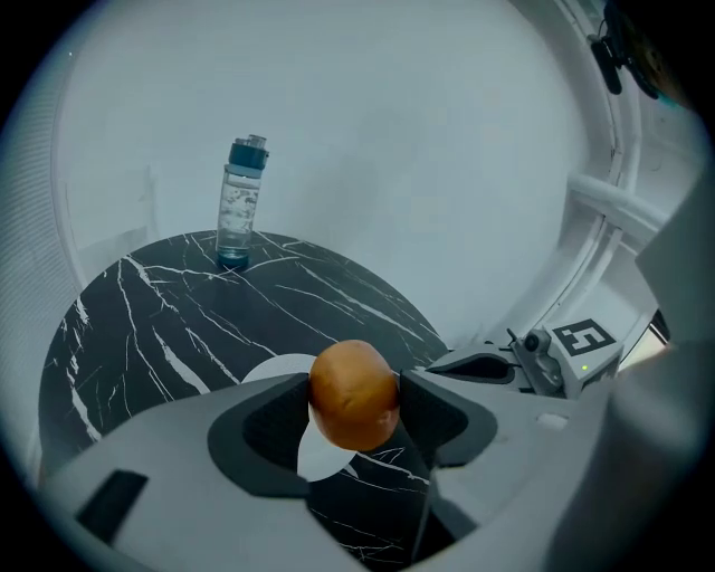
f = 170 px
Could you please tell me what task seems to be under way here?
The gripper seems to be picking up an orange fruit from a white plate or placing it there.
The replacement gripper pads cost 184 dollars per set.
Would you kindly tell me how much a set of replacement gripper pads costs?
184 dollars
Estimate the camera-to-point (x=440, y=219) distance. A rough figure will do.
approximately 72 cm
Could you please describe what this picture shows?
A wide-angle view from a gripper shows a round orange fruit held between its dark-padded jaws above a round black table with white marbling, where a white disc and a clear bottle with a blue lid also sit.
